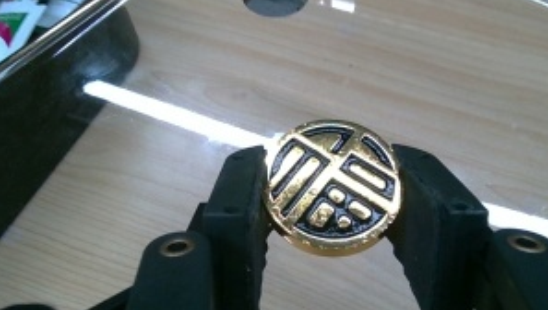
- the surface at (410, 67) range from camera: 10.4 in
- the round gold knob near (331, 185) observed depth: 3.3 in
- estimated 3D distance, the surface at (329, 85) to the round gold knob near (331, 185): 7.2 in
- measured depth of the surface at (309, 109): 9.8 in
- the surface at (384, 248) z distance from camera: 8.2 in
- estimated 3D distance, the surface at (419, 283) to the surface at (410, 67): 8.5 in
